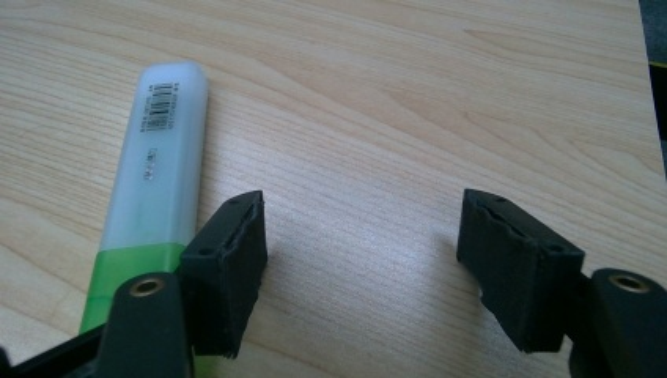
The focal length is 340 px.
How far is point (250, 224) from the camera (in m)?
0.077
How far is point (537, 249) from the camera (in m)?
0.061
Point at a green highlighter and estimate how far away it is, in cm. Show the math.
Pixel: (151, 216)
Edge pixels: (113, 191), (196, 211)
Size in pixels = √((196 - 113)² + (211 - 191)²) = 85 px
Real size ≈ 2.4 cm
Distance = focal length · real size / size in pixels = 340 · 2.4 / 85 = 9.6 cm
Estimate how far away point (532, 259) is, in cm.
6.2
